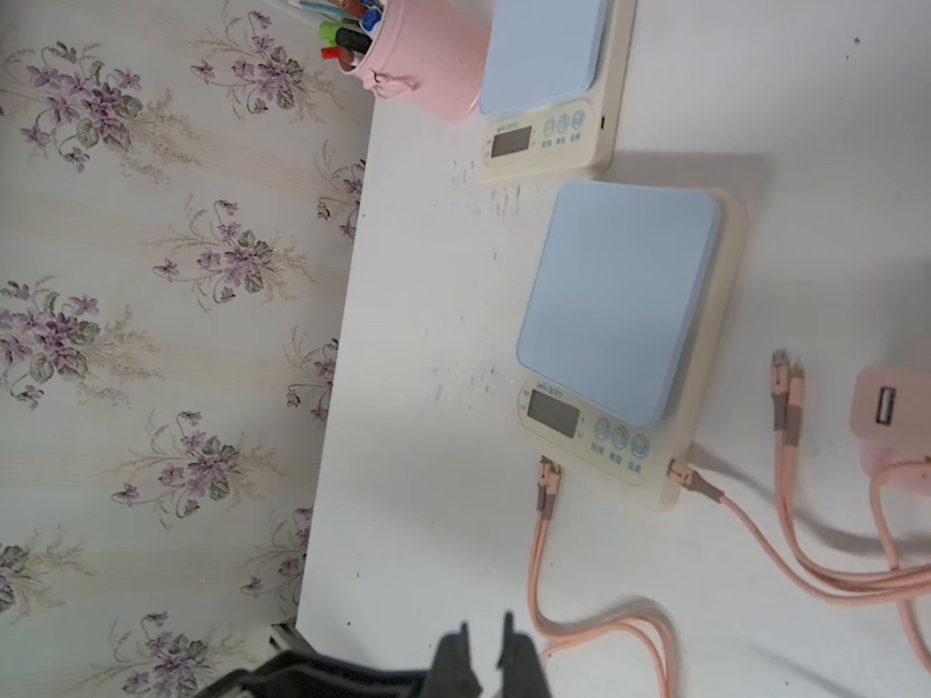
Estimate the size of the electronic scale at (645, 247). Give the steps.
Physical size ≈ 16.3 cm
Opposite edges: (585, 464), (659, 187)
Apparent size = √((659 - 585)² + (464 - 187)²) = 287 px
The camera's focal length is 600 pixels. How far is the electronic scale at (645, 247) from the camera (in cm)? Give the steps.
Depth = focal length · physical size / apparent size = 600 · 16.3 / 287 = 34.1 cm
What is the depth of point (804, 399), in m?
0.30
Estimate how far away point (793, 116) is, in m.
0.33
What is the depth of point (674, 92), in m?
0.39
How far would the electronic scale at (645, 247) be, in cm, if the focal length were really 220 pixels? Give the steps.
Depth = focal length · physical size / apparent size = 220 · 16.3 / 287 = 12.5 cm
